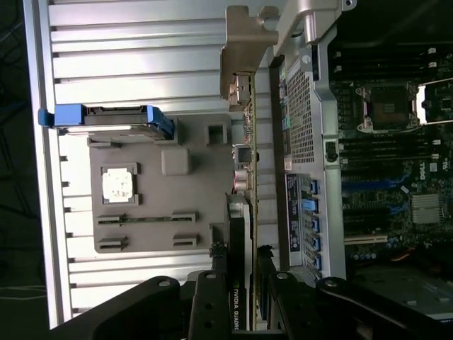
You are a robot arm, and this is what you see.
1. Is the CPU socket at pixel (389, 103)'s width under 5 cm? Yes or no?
No.
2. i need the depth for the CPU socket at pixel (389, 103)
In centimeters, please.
42 cm.
